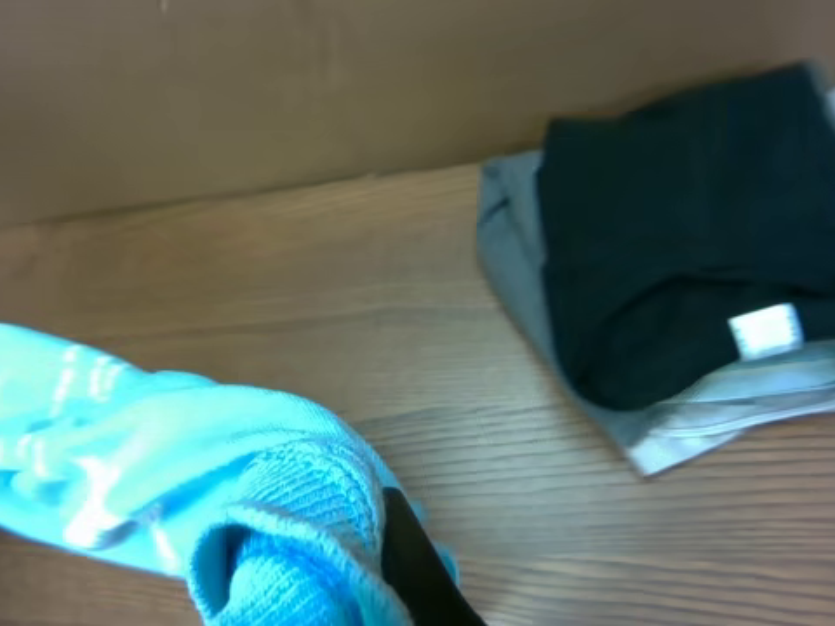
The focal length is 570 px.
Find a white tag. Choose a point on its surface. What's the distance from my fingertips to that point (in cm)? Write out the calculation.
Where the fingertips would meet: pixel (359, 517), depth ~ 9.5 cm
White tag: pixel (766, 329), depth ~ 31.3 cm
Forward = object depth - fingertip depth = 31.3 - 9.5 = 21.8 cm
Right of the fingertips ~ 22.8 cm
Down from the fingertips ~ -2.4 cm
Total distance = sqrt(forward**2 + right**2 + down**2) = sqrt(21.8**2 + 22.8**2 + (-2.4)**2) = 31.6 cm
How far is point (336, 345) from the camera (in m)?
0.552
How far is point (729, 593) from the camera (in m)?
0.399
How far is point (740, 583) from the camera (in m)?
0.399
